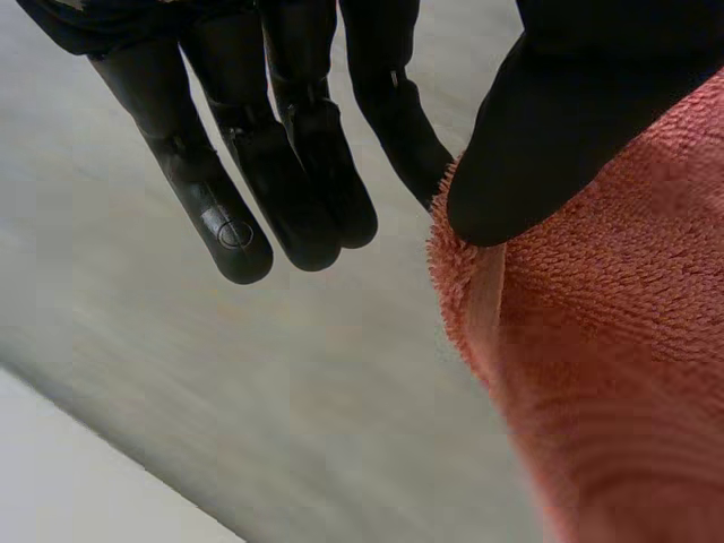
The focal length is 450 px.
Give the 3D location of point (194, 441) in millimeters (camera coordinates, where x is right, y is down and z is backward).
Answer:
(-209, 205, -545)

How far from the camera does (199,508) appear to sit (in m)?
0.53

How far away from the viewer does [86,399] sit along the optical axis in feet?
1.84

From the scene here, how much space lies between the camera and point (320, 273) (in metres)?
0.55

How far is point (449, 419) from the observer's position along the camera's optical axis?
1.711 ft

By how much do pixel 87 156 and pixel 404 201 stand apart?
42.8 centimetres

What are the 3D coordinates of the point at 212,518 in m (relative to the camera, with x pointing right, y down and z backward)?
(-0.179, 0.288, -0.521)

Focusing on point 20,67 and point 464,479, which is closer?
point 464,479

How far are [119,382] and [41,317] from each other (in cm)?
13.9

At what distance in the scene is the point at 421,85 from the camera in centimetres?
56.4

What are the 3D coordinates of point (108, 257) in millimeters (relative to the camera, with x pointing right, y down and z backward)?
(-332, -23, -575)

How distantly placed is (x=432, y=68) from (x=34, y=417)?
66.6 cm

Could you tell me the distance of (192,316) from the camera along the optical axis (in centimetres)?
55.9

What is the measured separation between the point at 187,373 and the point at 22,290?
0.25 meters

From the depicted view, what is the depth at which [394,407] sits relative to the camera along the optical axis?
52.8cm

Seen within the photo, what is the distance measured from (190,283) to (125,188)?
15.8cm

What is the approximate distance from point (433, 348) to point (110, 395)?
1.347ft

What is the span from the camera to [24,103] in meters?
0.60

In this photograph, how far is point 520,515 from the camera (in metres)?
0.51
